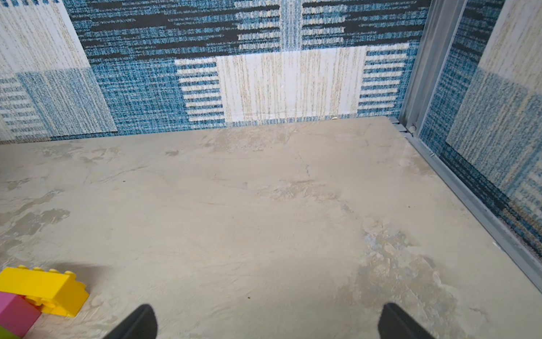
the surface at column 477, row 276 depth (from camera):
219 mm
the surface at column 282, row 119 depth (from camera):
464 mm
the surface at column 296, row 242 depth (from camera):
256 mm
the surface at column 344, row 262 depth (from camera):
236 mm
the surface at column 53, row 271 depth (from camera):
208 mm
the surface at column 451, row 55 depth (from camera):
378 mm
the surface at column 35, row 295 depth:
190 mm
